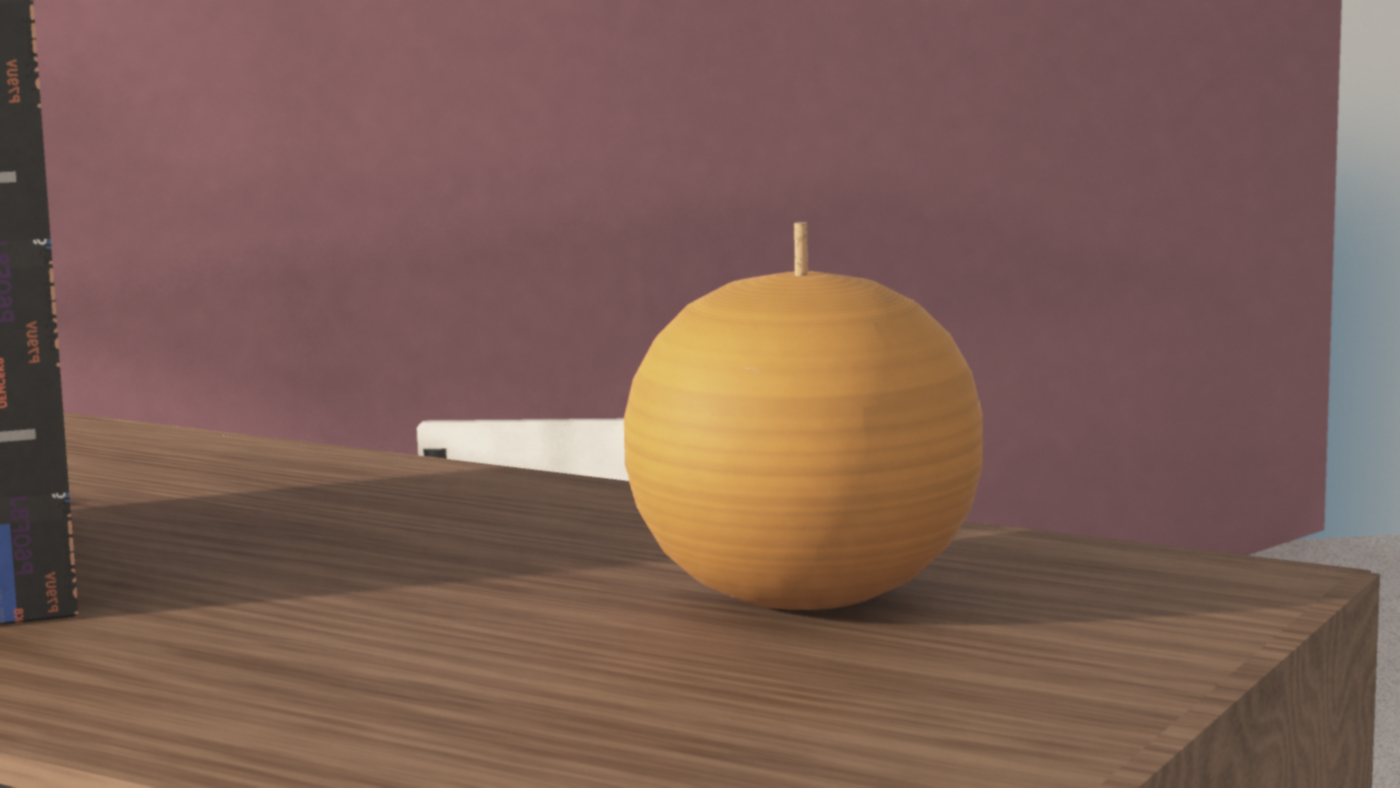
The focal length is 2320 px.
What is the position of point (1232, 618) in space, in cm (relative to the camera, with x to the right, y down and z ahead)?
(10.2, 4.3, 44.5)

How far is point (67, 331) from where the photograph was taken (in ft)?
10.622

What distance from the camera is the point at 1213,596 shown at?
1.511 ft

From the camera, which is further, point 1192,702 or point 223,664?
point 223,664

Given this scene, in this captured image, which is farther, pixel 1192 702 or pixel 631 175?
pixel 631 175

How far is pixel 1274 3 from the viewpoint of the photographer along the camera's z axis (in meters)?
5.107

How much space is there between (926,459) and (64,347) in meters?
2.958

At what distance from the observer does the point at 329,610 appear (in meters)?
0.463

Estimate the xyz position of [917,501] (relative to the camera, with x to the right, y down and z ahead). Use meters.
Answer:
(0.040, 0.020, 0.431)

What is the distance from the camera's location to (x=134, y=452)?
2.011 ft

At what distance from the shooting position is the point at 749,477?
0.426m

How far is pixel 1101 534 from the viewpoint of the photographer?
4.926 metres

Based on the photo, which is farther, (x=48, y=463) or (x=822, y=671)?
(x=48, y=463)

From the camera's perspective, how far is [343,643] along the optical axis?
17.35 inches

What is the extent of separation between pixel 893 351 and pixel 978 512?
4247 millimetres

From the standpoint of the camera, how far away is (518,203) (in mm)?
3749

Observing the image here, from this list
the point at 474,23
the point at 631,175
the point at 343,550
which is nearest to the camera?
the point at 343,550

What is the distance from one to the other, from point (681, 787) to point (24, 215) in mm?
179

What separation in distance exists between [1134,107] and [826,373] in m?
4.515

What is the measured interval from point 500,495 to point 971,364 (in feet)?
13.295

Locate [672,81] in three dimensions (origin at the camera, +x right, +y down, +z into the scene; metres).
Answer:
(-0.047, -0.531, 3.940)

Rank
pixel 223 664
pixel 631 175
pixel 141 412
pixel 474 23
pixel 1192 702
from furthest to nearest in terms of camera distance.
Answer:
pixel 631 175
pixel 474 23
pixel 141 412
pixel 223 664
pixel 1192 702

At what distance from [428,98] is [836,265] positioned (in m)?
0.974
